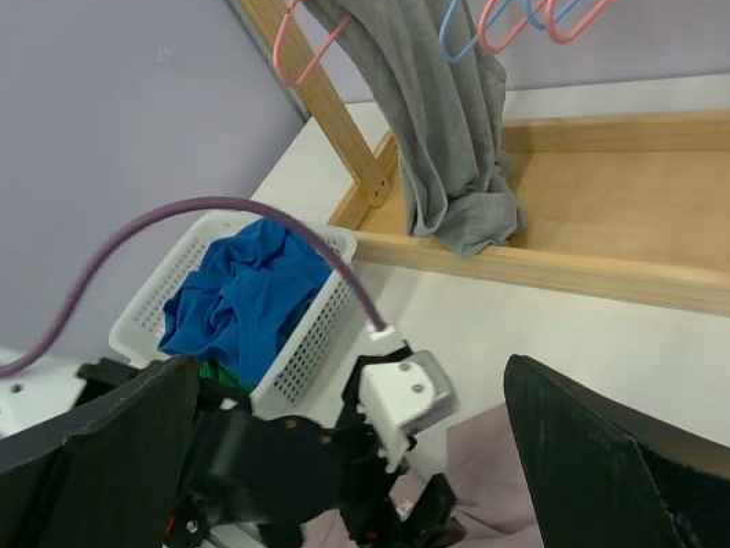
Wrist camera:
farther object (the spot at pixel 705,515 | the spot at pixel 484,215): the spot at pixel 484,215
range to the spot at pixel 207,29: 982 mm
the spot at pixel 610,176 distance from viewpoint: 679 mm
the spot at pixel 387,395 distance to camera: 341 mm
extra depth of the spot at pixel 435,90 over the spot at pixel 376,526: 173 mm
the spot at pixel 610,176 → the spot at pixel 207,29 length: 739 mm
